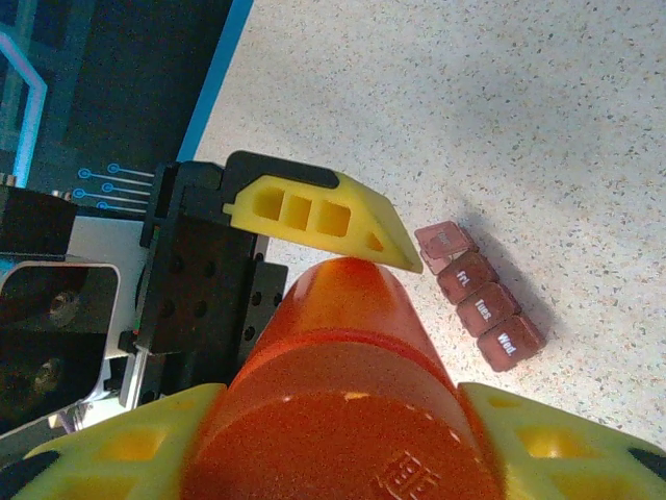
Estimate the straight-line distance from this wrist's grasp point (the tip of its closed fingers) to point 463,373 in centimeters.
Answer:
26.8

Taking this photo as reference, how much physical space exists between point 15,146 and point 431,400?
71.2 centimetres

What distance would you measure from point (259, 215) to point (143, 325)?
0.193ft

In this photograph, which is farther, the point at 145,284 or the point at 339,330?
the point at 145,284

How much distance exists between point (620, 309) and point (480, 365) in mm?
106

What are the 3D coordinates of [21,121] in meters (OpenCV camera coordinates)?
(-0.434, -0.184, 0.559)

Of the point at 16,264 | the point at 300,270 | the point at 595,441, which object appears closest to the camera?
the point at 595,441

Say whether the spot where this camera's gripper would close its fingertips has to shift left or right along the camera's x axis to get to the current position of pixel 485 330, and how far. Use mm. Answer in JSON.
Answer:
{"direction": "right", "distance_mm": 110}

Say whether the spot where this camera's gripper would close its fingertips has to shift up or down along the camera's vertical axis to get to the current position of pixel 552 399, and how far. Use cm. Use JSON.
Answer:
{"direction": "down", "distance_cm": 6.9}

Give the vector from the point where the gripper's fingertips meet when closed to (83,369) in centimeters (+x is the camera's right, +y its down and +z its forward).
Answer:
(-7.5, -0.1, 2.5)

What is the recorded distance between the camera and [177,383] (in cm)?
16.4

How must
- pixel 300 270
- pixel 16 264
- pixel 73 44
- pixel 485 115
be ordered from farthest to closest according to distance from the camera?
pixel 73 44, pixel 300 270, pixel 485 115, pixel 16 264

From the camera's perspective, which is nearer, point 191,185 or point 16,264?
point 16,264

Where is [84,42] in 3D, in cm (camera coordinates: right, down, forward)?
(-34.2, -29.0, 55.1)

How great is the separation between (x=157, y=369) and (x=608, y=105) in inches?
12.50

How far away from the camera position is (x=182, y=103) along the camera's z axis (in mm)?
678

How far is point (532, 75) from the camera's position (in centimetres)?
31.1

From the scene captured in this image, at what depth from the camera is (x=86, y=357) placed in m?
0.118

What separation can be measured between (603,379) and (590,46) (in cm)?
23.1

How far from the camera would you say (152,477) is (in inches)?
2.37

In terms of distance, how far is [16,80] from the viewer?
53.1 centimetres

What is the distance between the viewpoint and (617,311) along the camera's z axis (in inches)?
10.41

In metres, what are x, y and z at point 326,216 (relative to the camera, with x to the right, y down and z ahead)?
(-0.003, -0.012, 0.131)

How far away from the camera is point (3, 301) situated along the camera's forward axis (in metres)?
0.090

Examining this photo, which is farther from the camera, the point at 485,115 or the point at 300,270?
the point at 300,270

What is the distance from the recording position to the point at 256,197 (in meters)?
0.143

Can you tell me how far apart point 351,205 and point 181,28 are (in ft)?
2.068
